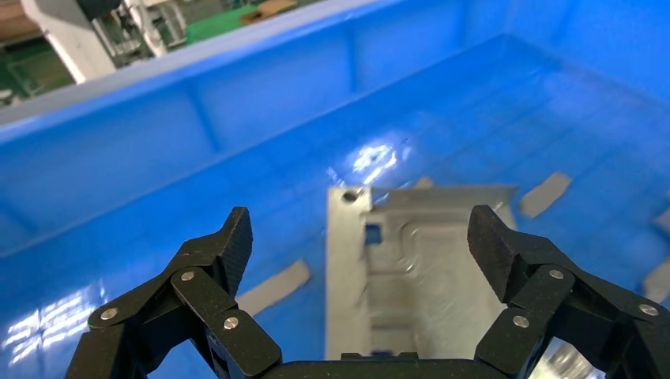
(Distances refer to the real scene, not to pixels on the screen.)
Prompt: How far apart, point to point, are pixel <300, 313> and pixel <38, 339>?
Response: around 172 mm

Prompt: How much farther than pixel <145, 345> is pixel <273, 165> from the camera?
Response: around 204 mm

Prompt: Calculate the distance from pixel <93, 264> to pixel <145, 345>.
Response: around 201 mm

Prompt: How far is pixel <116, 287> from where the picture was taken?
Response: around 243 mm

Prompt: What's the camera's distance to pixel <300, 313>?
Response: around 223 mm

